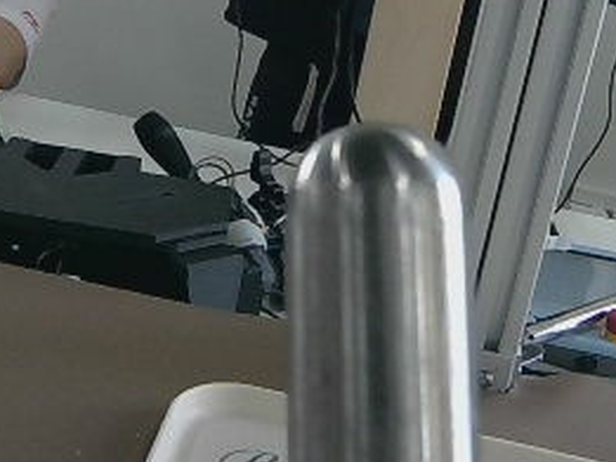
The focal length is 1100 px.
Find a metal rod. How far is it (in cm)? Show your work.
Location: (383, 371)
Edge pixels: (293, 379), (472, 377)
Size in pixels = √((472 − 293)² + (379 − 377)²) = 179 px
True size ≈ 1.8 cm
Distance = focal length × true size ÷ size in pixels = 1100 × 1.8 ÷ 179 = 11.1 cm
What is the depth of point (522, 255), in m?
0.597
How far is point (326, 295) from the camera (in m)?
0.113
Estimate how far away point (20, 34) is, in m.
1.462
